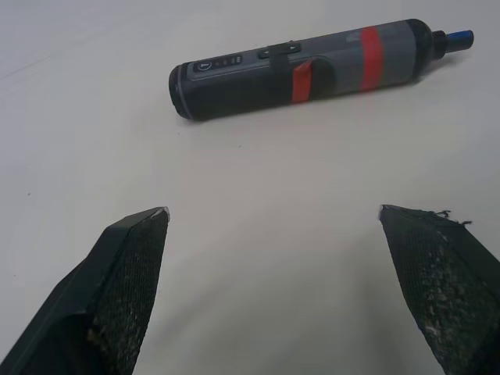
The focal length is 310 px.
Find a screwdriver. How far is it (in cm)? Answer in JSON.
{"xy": [312, 66], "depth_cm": 16.4}
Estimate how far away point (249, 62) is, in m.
0.17
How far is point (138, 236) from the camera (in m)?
0.08
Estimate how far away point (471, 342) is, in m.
0.06
